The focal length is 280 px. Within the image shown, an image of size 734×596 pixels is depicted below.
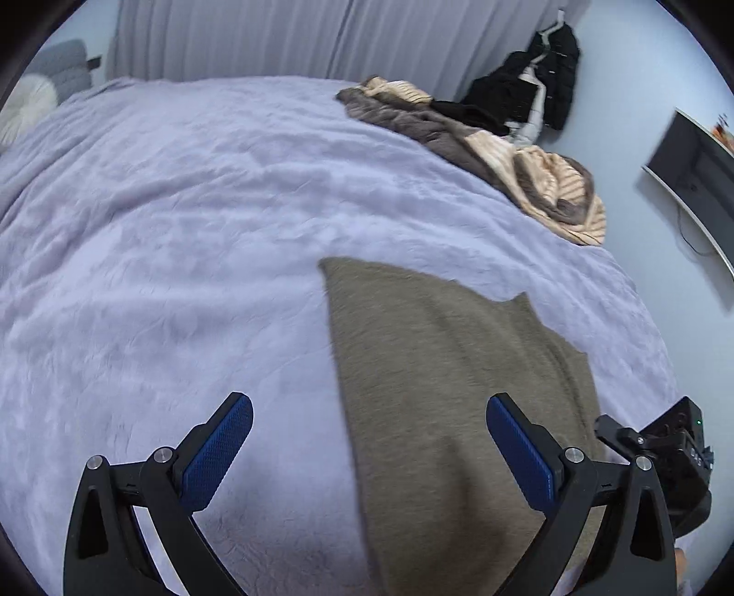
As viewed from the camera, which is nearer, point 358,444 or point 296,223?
point 358,444

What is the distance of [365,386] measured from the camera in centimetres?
20.4

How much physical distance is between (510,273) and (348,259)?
19.9 cm

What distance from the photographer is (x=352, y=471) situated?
0.555 ft

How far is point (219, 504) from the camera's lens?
129mm

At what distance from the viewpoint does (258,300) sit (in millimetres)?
229

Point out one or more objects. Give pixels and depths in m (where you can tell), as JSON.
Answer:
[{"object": "dark screen", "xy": [692, 155]}, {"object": "olive-brown knit garment", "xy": [440, 390], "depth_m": 0.214}, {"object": "pleated curtain", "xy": [285, 36]}]

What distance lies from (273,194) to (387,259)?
0.163 metres

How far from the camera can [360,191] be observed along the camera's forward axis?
34.1 cm

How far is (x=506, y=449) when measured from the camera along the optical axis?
90 millimetres

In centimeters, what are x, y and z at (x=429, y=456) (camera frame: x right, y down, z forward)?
(4.1, 9.9, 17.6)

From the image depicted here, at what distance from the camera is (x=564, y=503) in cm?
4.6

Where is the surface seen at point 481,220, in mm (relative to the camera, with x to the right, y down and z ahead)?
(159, -133, 366)

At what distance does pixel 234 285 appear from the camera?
229mm

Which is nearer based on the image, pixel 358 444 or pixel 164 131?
pixel 358 444

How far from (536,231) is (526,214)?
0.282ft

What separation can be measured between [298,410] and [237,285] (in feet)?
0.399

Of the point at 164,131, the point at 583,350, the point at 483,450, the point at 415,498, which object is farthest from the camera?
the point at 164,131
